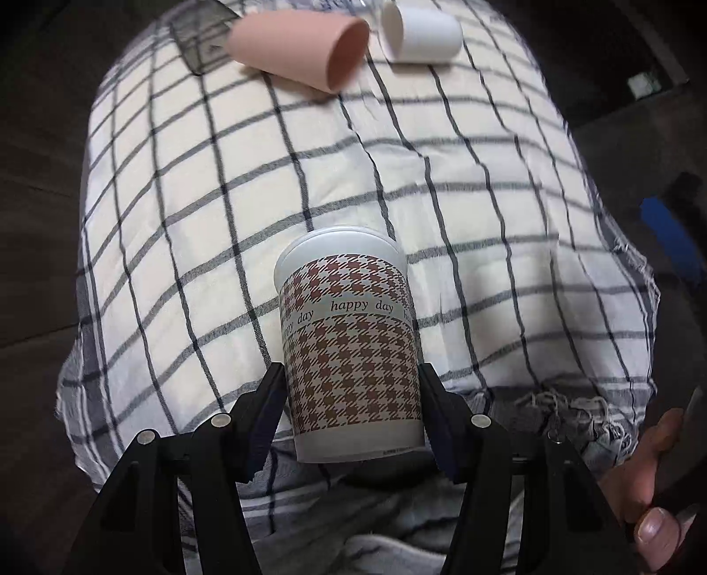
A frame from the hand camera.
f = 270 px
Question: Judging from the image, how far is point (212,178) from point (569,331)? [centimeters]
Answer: The distance is about 36.3 cm.

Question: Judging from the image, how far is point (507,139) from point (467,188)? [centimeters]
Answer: The distance is about 8.3 cm.

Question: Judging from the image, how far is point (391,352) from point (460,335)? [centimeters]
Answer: The distance is about 14.3 cm.

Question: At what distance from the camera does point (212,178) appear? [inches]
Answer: 7.3 in.

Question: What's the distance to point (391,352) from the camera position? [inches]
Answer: It's roughly 3.7 in from the lens.

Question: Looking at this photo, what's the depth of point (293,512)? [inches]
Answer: Maybe 7.2 in.

